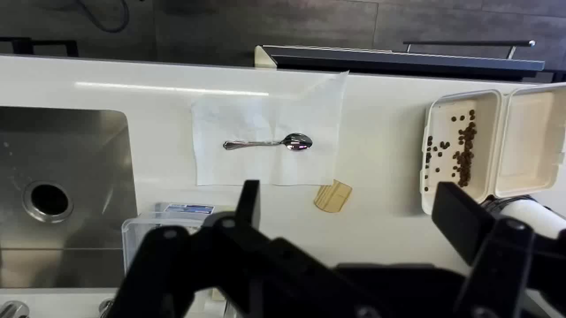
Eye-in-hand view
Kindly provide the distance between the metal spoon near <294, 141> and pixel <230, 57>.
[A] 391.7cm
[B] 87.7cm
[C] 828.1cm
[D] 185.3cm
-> [B] 87.7cm
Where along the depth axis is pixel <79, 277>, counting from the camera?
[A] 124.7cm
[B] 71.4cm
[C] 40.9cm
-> [B] 71.4cm
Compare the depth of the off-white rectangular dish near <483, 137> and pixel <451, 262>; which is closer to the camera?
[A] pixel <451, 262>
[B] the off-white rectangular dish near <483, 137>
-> [B] the off-white rectangular dish near <483, 137>
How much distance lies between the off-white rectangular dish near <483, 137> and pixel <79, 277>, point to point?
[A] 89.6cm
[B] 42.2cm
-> [A] 89.6cm
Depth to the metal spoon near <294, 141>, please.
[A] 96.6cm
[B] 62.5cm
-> [B] 62.5cm
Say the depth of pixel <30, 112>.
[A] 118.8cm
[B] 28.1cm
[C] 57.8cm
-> [C] 57.8cm
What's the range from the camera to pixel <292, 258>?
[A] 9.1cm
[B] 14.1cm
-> [A] 9.1cm
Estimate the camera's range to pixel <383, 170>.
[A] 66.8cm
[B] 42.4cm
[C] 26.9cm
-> [A] 66.8cm
